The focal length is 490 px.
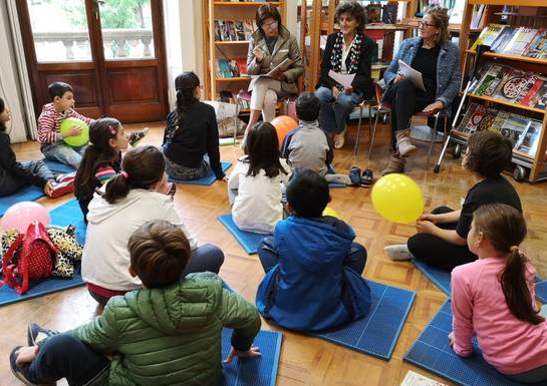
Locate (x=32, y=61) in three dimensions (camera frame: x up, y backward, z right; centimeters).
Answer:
(135, -506, -247)

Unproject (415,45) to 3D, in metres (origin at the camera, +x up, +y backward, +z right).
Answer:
(1.33, -4.44, 1.27)

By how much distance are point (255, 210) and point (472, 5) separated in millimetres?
3052

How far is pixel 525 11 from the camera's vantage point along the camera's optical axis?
4.42m

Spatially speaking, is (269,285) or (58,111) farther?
(58,111)

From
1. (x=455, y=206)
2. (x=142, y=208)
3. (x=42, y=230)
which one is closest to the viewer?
(x=142, y=208)

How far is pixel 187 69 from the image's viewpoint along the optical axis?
5.34 meters

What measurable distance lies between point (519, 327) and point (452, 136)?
3.22 m

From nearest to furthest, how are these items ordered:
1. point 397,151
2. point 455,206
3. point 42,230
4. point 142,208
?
point 142,208 < point 42,230 < point 455,206 < point 397,151

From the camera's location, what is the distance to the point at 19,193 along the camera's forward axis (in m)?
3.73

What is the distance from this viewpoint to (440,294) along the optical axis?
2.56 metres

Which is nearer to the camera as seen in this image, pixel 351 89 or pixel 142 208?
pixel 142 208

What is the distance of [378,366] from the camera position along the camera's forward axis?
6.73 feet

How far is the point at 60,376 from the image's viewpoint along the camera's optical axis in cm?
161

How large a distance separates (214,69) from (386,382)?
397 cm

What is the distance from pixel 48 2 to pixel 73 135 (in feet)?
5.96

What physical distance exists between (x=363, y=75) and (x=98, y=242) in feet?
10.9

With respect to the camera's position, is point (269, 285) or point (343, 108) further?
point (343, 108)

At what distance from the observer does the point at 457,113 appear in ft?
14.6

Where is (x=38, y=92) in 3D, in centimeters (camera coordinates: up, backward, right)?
(106, -518, -247)

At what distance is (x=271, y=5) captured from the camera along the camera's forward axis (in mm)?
4942

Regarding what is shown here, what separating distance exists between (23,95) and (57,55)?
0.59m

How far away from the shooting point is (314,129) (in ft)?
12.0
